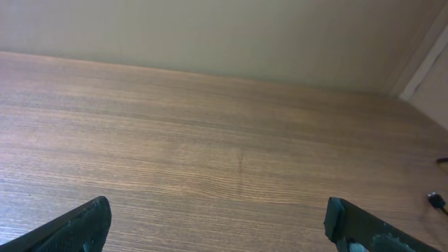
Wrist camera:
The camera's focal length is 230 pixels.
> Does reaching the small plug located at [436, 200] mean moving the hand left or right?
right
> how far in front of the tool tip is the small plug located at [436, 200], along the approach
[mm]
170 millimeters
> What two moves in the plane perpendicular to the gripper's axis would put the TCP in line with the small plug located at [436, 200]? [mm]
295 millimeters right, 152 millimeters down
